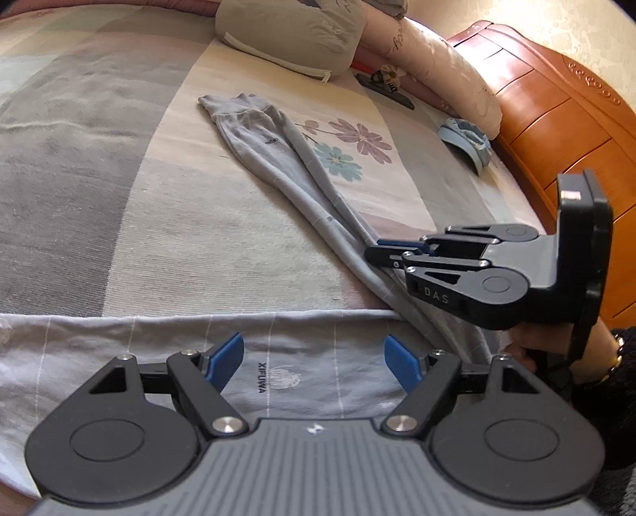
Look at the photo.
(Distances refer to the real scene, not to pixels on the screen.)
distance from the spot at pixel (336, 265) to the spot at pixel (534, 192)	1005 mm
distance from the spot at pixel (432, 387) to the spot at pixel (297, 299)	146 mm
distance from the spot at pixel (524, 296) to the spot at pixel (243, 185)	228 mm
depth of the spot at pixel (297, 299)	214 mm
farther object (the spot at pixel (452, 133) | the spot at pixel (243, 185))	the spot at pixel (452, 133)
